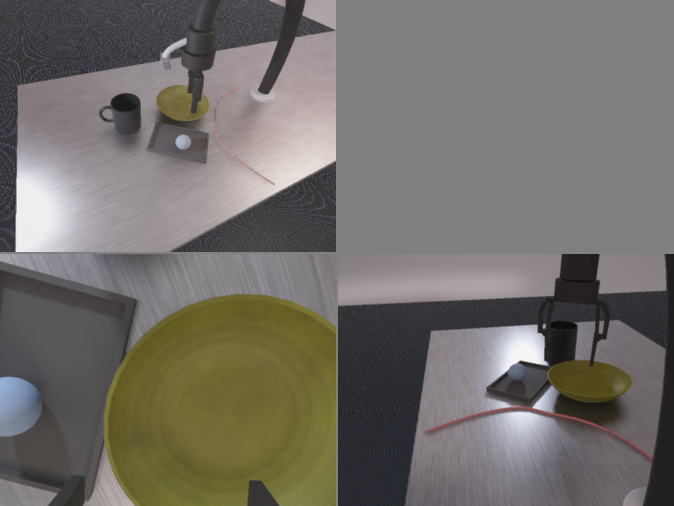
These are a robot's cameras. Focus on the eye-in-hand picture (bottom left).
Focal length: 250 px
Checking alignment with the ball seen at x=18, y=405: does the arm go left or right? Left.
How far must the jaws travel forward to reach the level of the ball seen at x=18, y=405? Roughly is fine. The ball seen at x=18, y=405: 4 cm.
